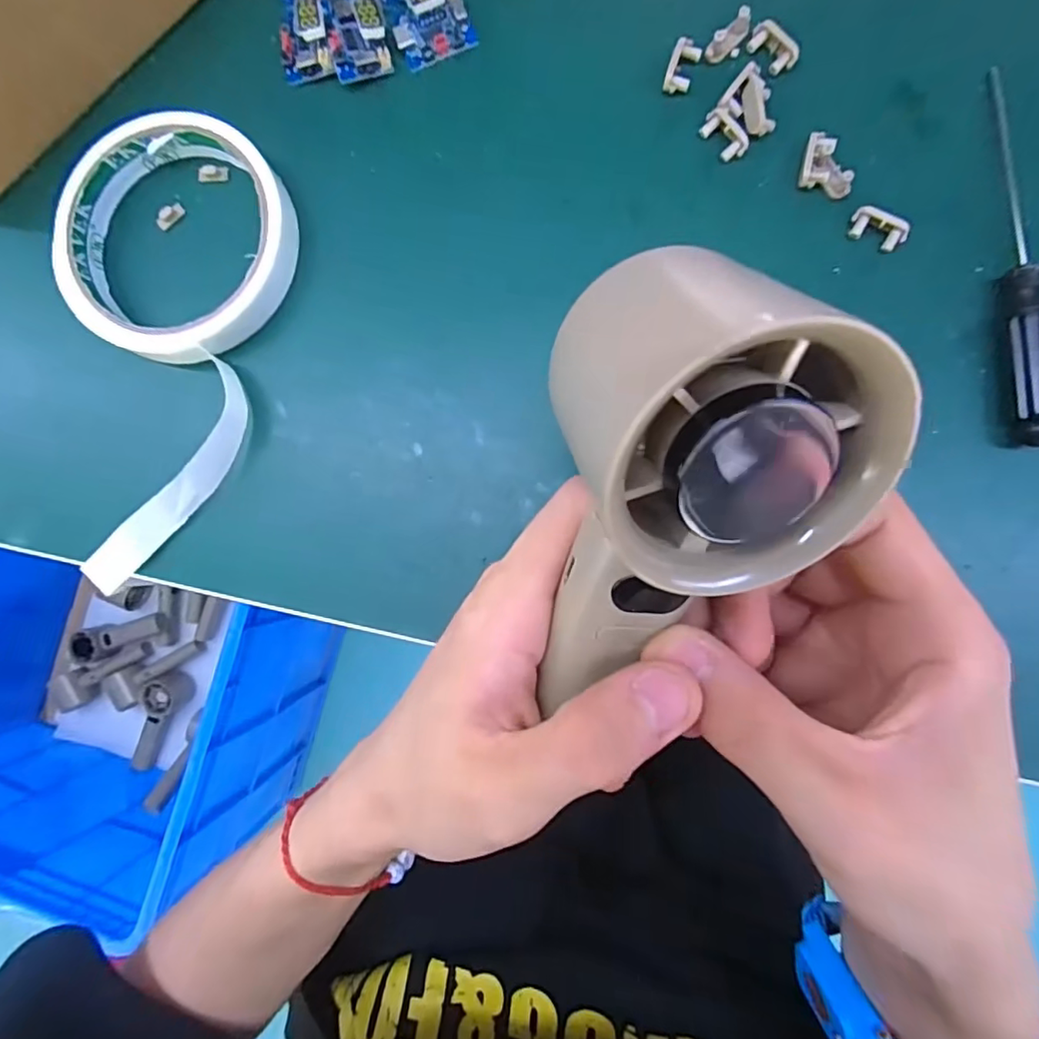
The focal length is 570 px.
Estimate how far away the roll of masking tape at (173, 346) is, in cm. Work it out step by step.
Opposite edges: (124, 123), (165, 544)
Actual span: about 16.7 cm
Span in pixels = sqrt((165 - 124)^2 + (544 - 123)^2) = 423 px
Depth = focal length * actual span / span in pixels = 570 * 16.7 / 423 = 22.5 cm
